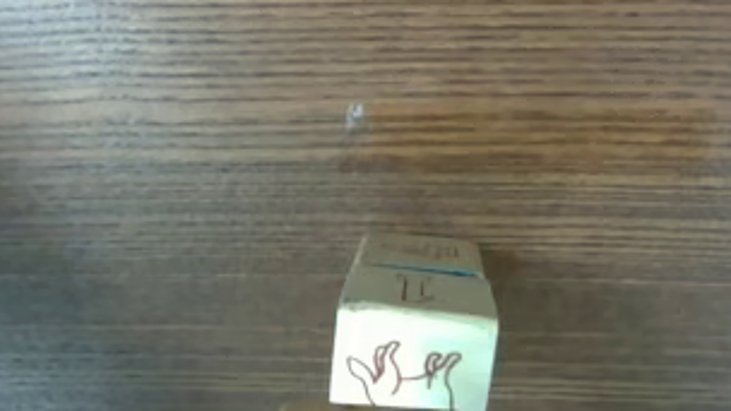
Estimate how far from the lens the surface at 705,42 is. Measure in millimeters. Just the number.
188

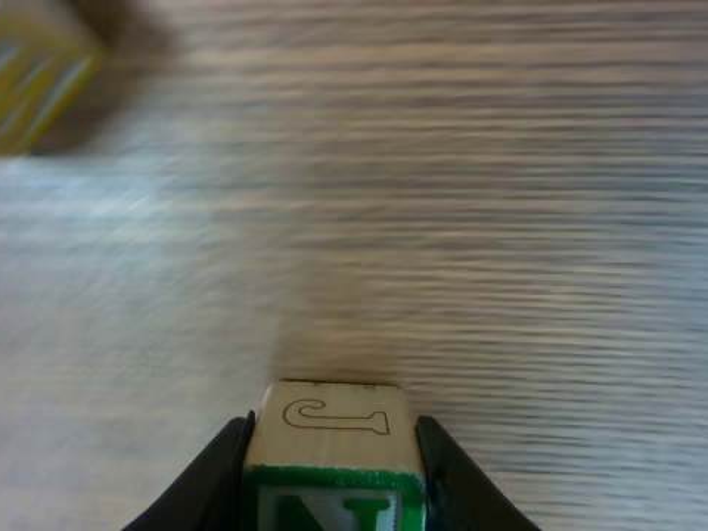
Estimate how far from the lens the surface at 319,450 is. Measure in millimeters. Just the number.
78

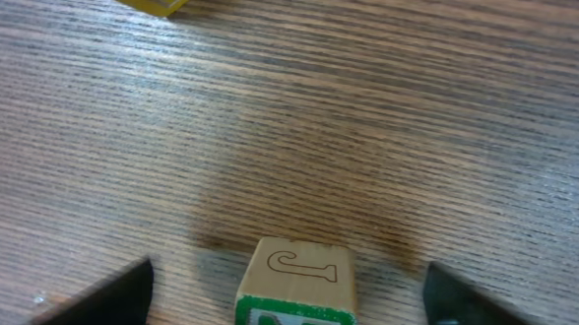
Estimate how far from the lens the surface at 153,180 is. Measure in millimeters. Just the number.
107

